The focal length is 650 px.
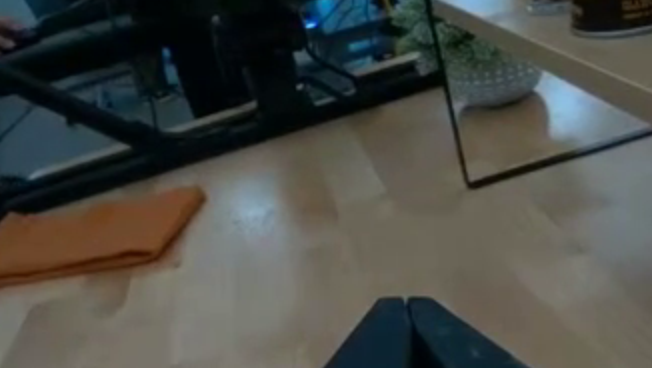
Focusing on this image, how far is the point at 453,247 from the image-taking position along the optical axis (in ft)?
1.395

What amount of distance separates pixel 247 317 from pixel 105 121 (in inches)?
15.66

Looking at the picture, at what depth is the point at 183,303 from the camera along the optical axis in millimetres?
460

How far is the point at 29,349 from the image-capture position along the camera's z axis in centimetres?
45.8

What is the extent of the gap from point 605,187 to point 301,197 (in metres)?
0.252

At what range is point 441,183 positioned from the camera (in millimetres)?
518

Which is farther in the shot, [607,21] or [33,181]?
[33,181]

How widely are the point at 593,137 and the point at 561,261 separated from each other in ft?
0.586

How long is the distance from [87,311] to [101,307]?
1.1 centimetres

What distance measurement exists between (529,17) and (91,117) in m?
0.541

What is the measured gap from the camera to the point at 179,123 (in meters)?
0.815

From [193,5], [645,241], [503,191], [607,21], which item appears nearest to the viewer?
[607,21]

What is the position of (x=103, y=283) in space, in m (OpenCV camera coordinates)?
(-0.179, 0.080, 0.524)

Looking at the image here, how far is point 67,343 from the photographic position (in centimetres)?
45.3

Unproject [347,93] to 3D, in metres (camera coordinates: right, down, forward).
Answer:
(0.025, -0.103, 0.748)

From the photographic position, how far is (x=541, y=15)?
1.052 ft

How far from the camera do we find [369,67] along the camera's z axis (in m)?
0.789

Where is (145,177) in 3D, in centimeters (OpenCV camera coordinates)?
(-20.6, -0.7, 74.6)

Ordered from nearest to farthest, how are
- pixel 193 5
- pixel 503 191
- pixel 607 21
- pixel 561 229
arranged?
pixel 607 21
pixel 561 229
pixel 503 191
pixel 193 5

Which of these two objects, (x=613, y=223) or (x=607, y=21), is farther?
(x=613, y=223)

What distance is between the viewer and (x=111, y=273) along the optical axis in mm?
538

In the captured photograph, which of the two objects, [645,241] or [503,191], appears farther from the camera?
[503,191]

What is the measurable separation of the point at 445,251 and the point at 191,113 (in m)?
0.481
